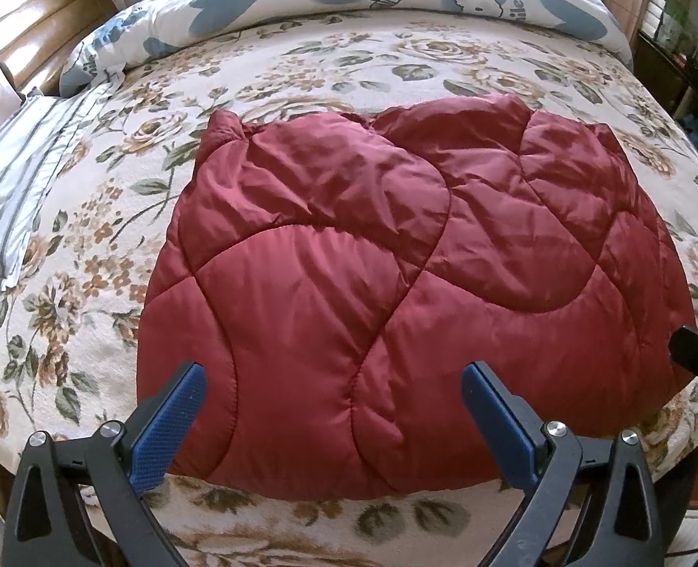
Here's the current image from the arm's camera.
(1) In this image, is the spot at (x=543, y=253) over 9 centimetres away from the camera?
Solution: yep
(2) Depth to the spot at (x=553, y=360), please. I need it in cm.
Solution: 13.5 centimetres
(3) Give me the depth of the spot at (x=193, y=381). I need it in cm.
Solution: 9.8 centimetres
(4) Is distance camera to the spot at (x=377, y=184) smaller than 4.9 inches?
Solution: nope
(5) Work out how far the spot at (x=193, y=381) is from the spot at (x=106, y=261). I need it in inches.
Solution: 13.4 inches
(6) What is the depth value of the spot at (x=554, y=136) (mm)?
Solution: 198 millimetres
